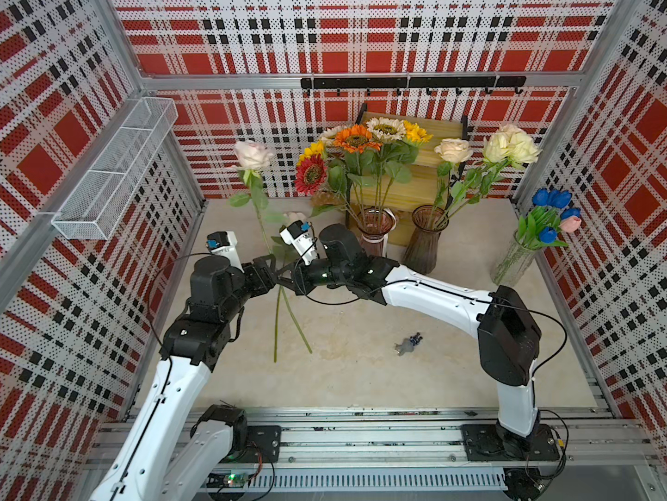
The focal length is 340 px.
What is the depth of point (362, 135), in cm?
77.4
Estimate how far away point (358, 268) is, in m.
0.653
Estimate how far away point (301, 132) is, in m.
1.079
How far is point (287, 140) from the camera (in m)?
1.099
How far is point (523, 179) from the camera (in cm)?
120.9
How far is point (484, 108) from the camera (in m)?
1.014
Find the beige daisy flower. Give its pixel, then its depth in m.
(390, 132), 0.749 m
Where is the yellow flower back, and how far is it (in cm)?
(318, 147), 75.4 cm
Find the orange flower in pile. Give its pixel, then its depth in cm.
(355, 140), 75.2 cm
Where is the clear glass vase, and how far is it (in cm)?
(520, 259), 89.7 cm
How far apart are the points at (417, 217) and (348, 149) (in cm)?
31.1
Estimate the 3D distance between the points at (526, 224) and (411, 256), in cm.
31.1
